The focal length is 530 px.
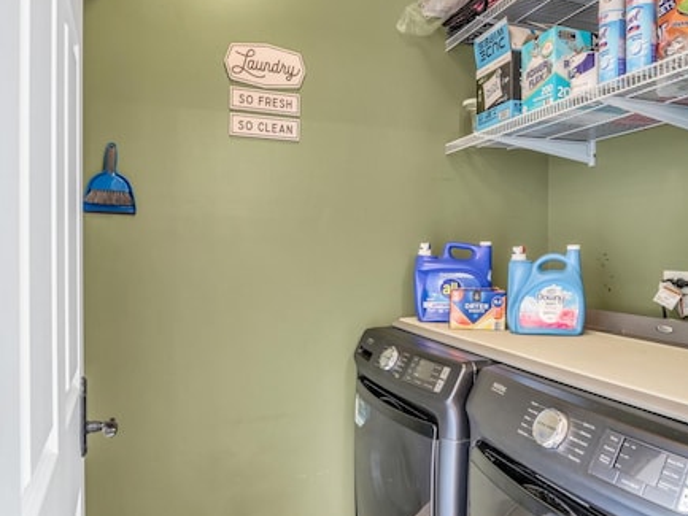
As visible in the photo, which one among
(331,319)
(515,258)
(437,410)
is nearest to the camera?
(437,410)

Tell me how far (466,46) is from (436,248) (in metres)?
0.84

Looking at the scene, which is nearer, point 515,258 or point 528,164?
point 515,258

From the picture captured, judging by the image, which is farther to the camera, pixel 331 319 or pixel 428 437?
pixel 331 319

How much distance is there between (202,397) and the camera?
6.08 feet

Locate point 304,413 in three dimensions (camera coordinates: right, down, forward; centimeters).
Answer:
(-14, 56, 196)

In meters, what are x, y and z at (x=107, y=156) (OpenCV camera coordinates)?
(-0.73, -0.32, 1.74)

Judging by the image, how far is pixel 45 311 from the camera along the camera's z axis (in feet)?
2.26

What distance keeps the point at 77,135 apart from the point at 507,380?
3.39ft

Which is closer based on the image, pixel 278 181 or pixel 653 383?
pixel 653 383

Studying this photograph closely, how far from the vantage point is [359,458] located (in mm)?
1836

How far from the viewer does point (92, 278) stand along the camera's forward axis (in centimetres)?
174

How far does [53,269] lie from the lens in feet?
2.51

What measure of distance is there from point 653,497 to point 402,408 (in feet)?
2.71

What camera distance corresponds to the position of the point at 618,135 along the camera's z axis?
1780 millimetres

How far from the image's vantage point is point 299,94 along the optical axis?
6.28 feet

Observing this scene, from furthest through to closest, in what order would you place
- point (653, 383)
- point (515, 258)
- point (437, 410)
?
point (515, 258) > point (437, 410) > point (653, 383)

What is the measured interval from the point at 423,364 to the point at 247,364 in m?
0.71

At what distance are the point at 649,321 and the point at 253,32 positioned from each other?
1622 millimetres

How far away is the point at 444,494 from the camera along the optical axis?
1.31 meters

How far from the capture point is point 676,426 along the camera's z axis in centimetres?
78

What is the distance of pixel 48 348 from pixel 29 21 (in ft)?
1.24

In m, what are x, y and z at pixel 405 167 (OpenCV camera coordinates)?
(0.25, -0.36, 2.05)
